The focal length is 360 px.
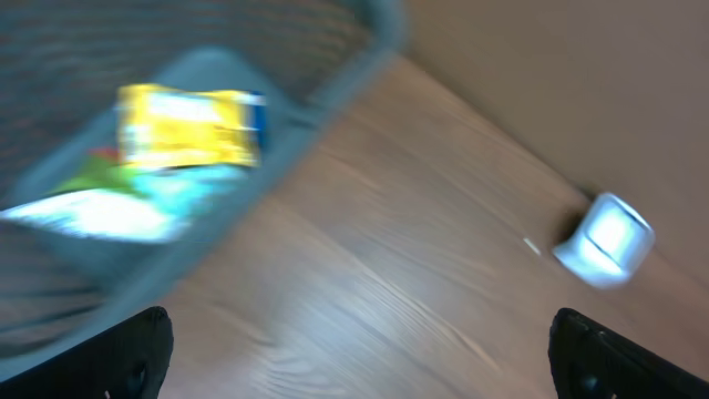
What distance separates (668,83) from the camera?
1.601ft

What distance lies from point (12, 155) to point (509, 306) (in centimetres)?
70.6

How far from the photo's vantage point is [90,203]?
40.8cm

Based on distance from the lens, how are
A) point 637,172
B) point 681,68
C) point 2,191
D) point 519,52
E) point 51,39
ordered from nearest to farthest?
point 51,39 → point 2,191 → point 681,68 → point 519,52 → point 637,172

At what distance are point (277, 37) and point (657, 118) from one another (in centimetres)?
56.2

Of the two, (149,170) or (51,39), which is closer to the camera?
(51,39)

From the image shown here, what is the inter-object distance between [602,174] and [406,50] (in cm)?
43.3

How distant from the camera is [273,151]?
0.274 m

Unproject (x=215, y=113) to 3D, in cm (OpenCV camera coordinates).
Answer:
(-19.7, -12.2, 50.1)

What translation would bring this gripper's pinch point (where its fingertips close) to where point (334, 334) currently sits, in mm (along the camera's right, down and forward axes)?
(-31, 156, 416)

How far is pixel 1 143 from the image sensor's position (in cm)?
38.1

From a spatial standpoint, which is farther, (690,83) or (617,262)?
(617,262)

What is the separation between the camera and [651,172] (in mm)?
599

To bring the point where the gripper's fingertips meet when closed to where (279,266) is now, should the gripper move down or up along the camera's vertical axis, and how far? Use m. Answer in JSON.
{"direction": "down", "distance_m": 0.061}

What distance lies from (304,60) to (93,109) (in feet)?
0.889

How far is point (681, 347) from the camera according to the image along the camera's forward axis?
0.667m

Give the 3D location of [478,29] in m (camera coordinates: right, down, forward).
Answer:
(0.198, -0.279, 0.582)

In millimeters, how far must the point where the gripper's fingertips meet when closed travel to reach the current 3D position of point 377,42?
292

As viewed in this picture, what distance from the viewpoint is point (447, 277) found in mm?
582

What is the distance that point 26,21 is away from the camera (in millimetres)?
332

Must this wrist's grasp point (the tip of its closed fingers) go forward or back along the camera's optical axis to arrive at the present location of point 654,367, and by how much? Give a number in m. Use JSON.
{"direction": "back", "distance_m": 0.031}

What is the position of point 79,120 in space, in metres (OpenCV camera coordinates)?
(-0.342, -0.099, 0.439)

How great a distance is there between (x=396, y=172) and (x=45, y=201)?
0.467 m

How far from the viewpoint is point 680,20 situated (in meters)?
0.431

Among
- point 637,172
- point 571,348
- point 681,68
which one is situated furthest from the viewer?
point 637,172

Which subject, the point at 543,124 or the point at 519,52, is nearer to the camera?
the point at 519,52

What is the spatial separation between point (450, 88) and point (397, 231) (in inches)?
12.31
